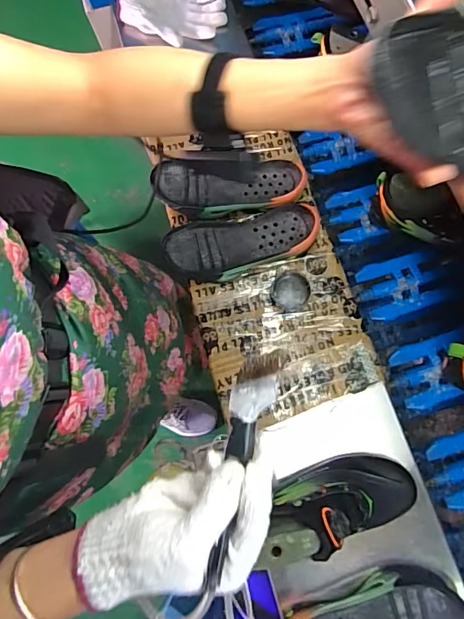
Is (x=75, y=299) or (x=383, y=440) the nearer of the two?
(x=75, y=299)

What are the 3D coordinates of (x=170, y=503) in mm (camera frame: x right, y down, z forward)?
(-44, 139, 362)

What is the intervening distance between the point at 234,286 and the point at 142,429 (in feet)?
0.820

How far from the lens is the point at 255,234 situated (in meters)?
0.697

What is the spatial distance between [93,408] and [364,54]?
394mm

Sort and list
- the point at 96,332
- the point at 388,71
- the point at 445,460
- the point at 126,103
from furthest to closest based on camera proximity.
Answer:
the point at 445,460 > the point at 96,332 > the point at 126,103 > the point at 388,71

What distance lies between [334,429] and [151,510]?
0.370 metres

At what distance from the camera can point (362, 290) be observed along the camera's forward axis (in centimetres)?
72.2

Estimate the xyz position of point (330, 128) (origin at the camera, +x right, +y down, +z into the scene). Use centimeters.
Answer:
(7.9, -14.7, 33.6)

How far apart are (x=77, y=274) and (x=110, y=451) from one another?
0.884 feet

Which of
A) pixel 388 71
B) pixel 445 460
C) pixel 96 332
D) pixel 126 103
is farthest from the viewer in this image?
pixel 445 460

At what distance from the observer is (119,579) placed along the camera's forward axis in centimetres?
34.2

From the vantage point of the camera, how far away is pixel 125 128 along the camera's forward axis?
39.4 cm

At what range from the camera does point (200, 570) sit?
334mm

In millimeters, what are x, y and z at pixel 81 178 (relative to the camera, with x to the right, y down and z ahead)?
(-487, -441, 1444)

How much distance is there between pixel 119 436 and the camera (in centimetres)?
63.2

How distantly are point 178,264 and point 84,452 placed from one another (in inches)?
12.64

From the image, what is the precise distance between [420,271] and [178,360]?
0.425 metres

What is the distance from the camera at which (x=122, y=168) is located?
144.1cm

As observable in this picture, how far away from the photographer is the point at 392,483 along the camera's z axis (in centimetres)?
60.6

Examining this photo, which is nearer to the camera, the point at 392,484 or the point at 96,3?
the point at 392,484

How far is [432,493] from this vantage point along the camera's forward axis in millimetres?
668

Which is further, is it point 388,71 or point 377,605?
point 377,605
